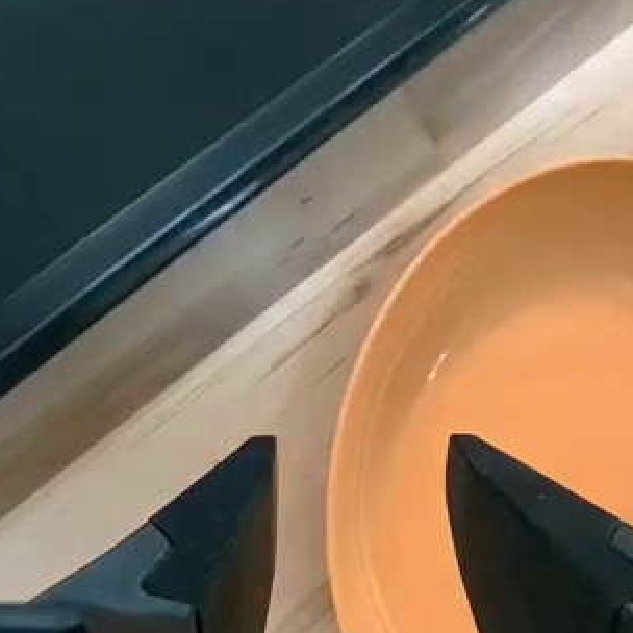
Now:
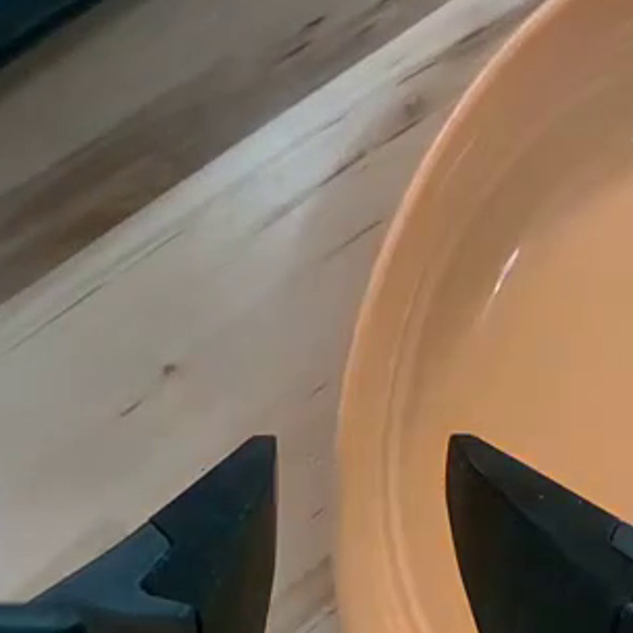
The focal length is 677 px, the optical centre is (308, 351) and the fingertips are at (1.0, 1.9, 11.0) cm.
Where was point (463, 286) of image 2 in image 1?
[411, 378]
